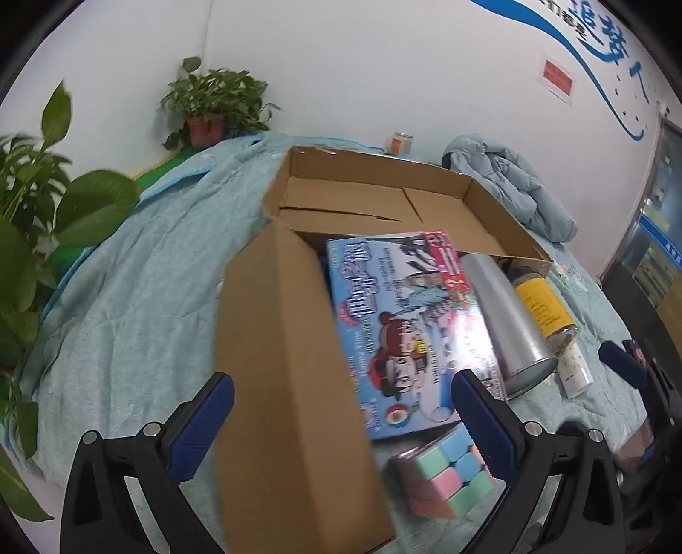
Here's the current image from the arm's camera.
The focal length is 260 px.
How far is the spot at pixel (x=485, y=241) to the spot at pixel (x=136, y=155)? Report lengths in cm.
about 93.7 centimetres
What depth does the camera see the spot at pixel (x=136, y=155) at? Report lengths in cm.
about 51.4 centimetres
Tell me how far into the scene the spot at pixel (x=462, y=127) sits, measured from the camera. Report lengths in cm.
about 89.8 centimetres
